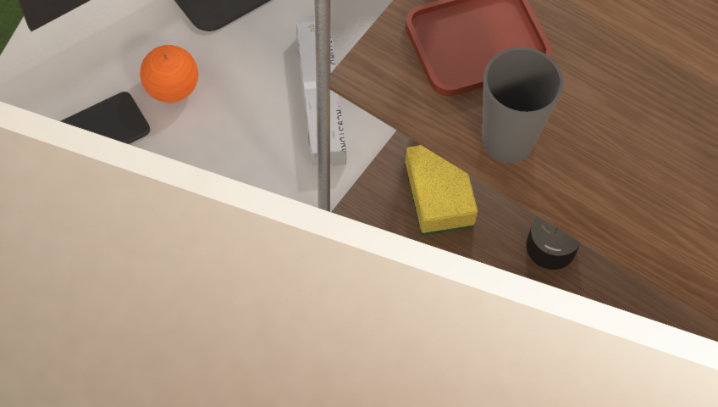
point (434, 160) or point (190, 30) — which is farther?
point (190, 30)

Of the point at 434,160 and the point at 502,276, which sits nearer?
the point at 502,276

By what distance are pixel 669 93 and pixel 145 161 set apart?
54.7 centimetres

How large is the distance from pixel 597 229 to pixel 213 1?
69.0 centimetres

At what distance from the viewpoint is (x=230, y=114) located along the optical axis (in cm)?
152.1

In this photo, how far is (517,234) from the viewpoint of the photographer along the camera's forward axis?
1447 mm

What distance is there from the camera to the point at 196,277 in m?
1.039

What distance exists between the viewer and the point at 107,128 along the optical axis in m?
1.498

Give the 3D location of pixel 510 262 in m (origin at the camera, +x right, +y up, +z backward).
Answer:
(0.178, -0.069, -1.430)

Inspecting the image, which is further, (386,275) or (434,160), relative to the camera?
(434,160)

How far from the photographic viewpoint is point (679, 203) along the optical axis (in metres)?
1.127

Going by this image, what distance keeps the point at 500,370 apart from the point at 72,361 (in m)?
0.643

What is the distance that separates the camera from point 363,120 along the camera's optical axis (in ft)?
4.990

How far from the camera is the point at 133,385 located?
142.4 cm

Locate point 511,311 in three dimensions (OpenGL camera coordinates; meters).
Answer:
(0.110, -0.078, -0.871)

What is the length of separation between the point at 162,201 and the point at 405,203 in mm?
579

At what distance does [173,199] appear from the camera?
0.912 metres

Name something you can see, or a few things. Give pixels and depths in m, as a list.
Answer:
- sponge (439,192): 1.424 m
- cup (518,91): 1.123 m
